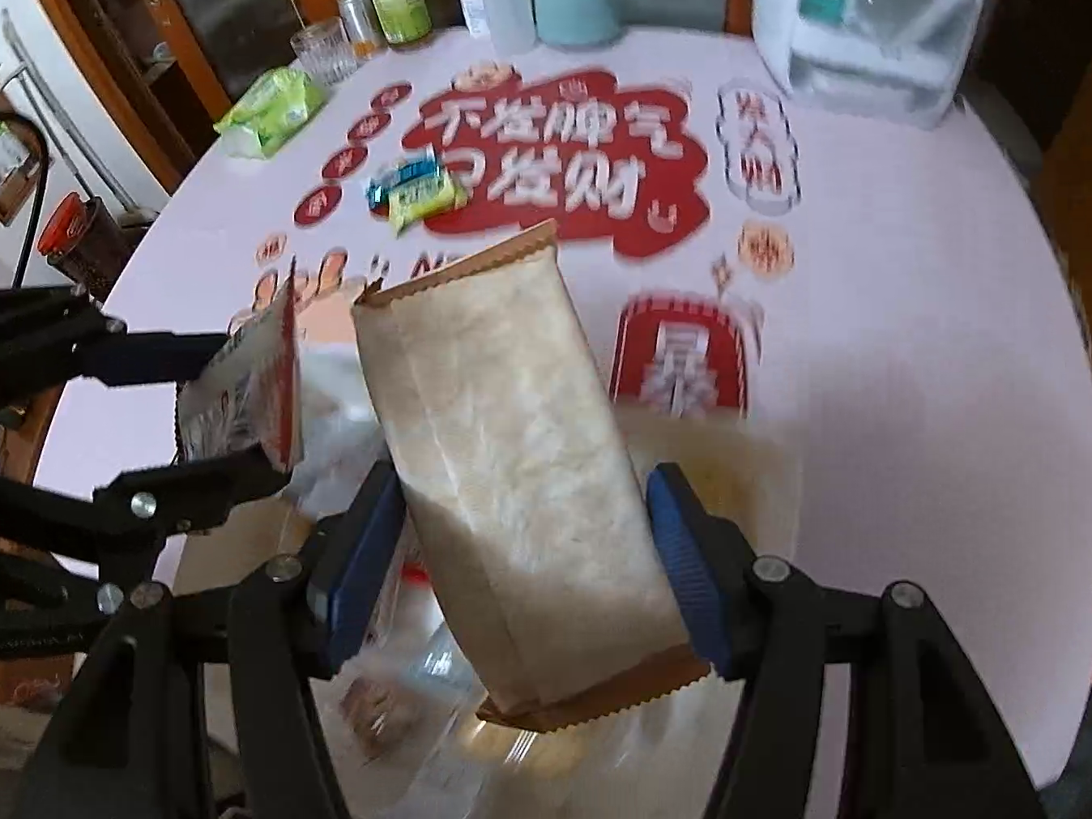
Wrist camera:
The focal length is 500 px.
Query: How wide is the long tan paper-look packet located at x=517, y=457, for grasping purposes, in centimetres? Leave out the unit.
Result: 5.2
Query: At what distance from the camera does the long tan paper-look packet located at x=517, y=457 appear, in centimetres? Leave out the unit.
Result: 10.9
